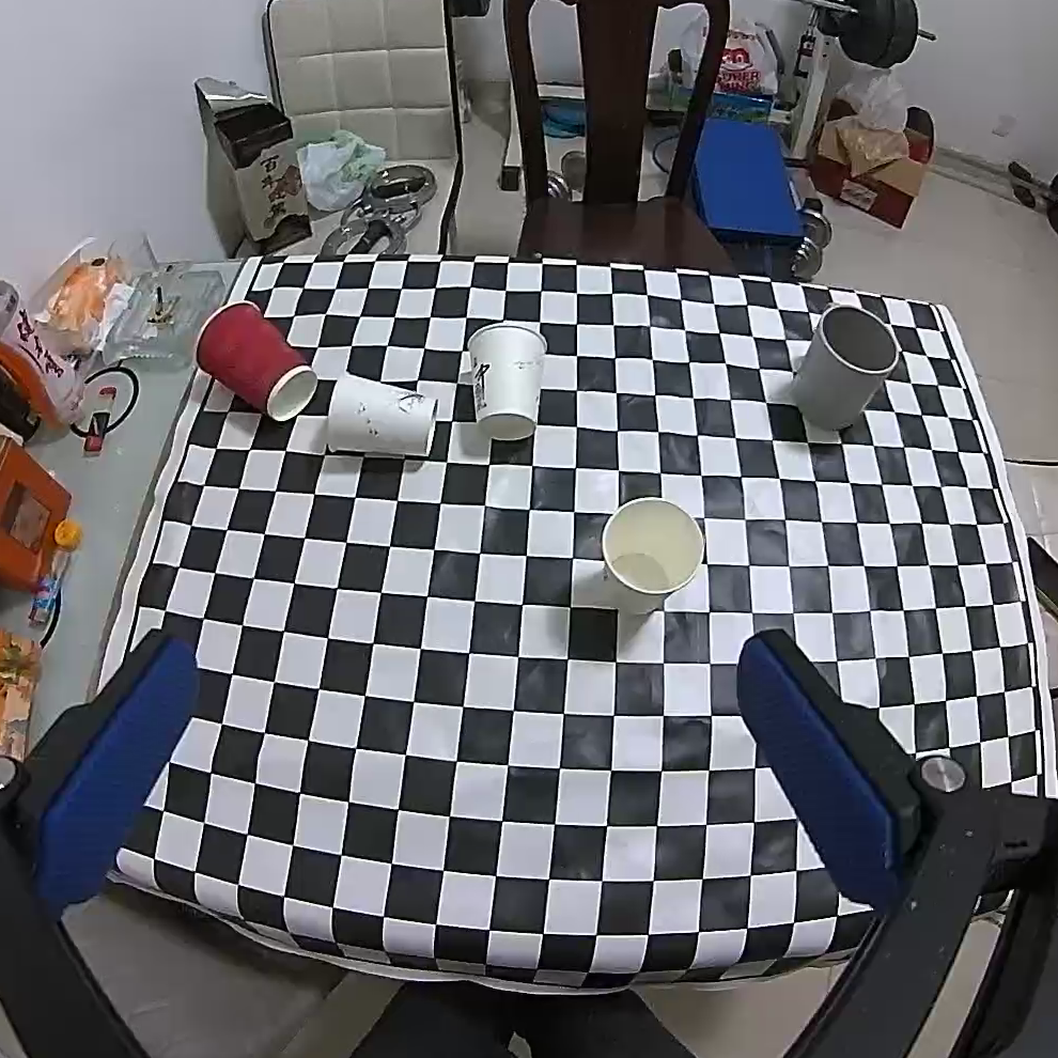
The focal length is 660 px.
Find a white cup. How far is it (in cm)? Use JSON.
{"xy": [509, 352], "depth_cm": 59.7}
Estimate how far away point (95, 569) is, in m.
0.578
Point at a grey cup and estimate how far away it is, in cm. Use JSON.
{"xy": [853, 352], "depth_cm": 58.1}
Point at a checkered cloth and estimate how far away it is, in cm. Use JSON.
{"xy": [437, 762], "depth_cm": 46.9}
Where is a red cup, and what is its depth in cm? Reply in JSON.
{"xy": [242, 352], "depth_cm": 61.5}
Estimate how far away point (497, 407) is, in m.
0.581
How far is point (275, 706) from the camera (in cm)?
50.0
